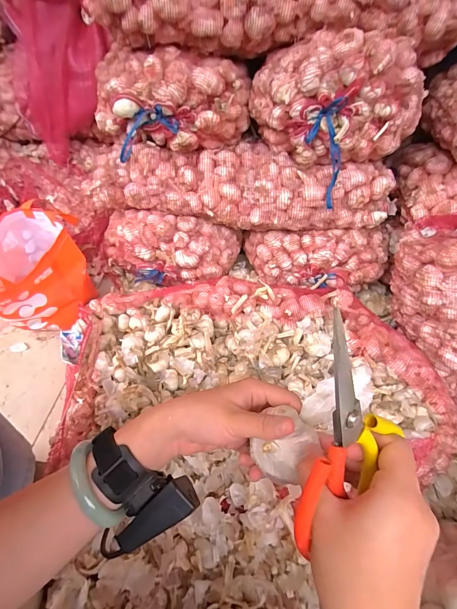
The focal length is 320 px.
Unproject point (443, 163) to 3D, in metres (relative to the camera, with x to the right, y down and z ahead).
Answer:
(0.522, -0.344, 0.800)

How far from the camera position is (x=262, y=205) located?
76.5cm

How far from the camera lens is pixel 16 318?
0.73 meters

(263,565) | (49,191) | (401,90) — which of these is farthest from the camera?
(49,191)

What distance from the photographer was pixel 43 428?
2.166ft

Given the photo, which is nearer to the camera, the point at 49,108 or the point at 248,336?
the point at 248,336

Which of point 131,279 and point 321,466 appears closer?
point 321,466

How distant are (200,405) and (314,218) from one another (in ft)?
2.04

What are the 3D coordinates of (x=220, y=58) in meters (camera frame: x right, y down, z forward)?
(-0.019, -0.536, 0.695)

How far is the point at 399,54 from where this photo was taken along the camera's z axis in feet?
2.01

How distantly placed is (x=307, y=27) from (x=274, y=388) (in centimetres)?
71.4

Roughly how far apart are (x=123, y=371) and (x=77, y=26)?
34.82 inches

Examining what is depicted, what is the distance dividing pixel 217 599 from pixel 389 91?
0.94 metres

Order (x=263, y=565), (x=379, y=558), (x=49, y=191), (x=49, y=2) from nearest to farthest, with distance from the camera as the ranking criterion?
(x=379, y=558) → (x=263, y=565) → (x=49, y=2) → (x=49, y=191)

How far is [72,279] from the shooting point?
31.44 inches

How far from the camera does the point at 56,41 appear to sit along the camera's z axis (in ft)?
2.73

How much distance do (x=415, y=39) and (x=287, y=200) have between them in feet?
1.23

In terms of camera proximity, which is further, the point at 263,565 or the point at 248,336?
the point at 248,336

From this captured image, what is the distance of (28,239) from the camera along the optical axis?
2.722 ft

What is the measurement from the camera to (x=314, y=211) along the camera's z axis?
0.76 meters

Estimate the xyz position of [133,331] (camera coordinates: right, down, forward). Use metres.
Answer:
(-0.225, 0.063, 0.742)

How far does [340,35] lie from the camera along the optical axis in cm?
61.2

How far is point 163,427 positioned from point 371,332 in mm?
565
